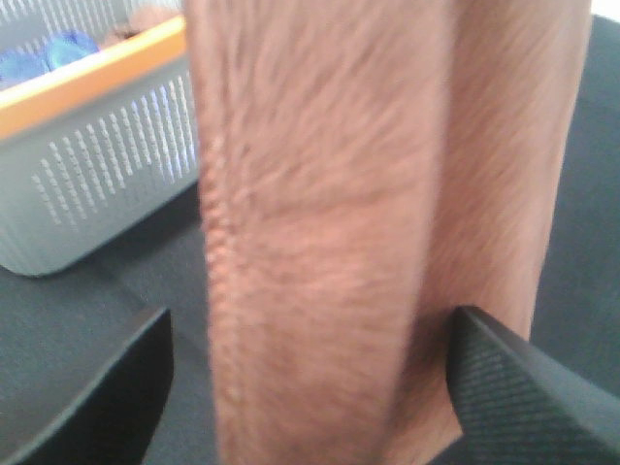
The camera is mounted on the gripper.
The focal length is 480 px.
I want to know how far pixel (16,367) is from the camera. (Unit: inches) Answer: 15.6
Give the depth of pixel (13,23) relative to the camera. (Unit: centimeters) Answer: 57.9
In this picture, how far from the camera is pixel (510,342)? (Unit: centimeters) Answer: 9.7
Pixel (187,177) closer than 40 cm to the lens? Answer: No
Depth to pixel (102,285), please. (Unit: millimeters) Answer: 447
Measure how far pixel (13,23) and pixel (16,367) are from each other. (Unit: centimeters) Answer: 42.0
